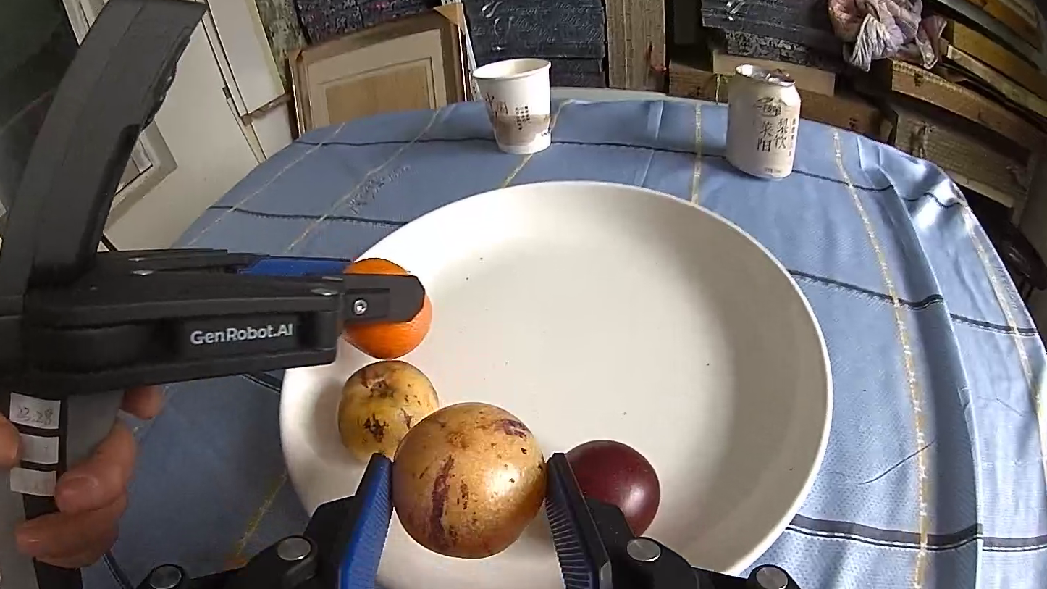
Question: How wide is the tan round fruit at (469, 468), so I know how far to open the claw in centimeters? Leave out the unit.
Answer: 4.1

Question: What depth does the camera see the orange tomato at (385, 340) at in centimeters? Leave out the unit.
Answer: 17.9

